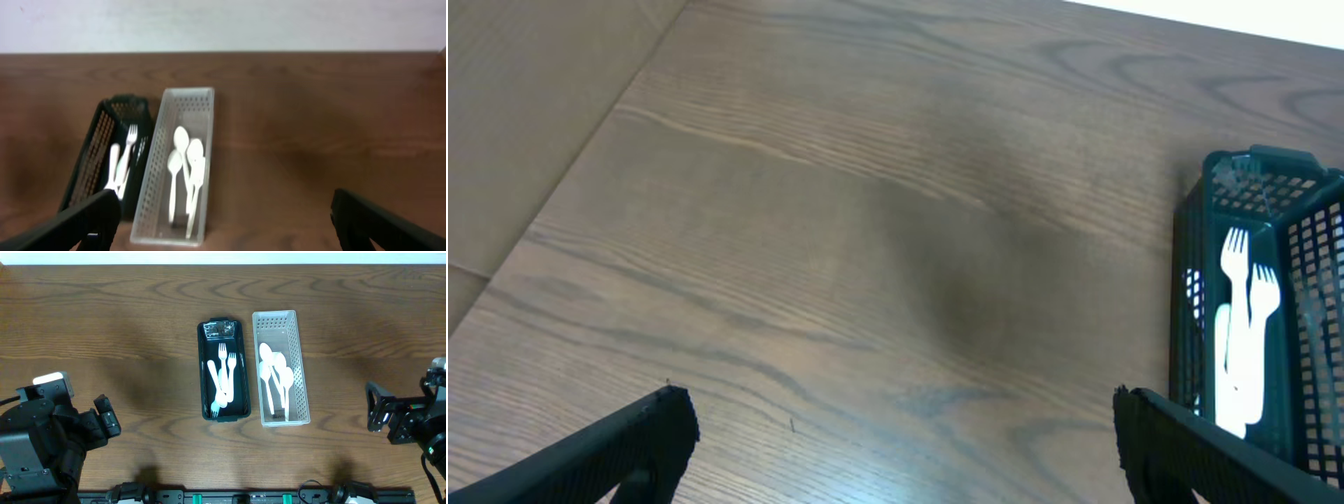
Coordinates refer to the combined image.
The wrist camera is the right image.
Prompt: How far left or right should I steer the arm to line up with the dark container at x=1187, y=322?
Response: 0.262 meters to the right

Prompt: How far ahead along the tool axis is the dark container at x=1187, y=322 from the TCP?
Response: 0.269 meters

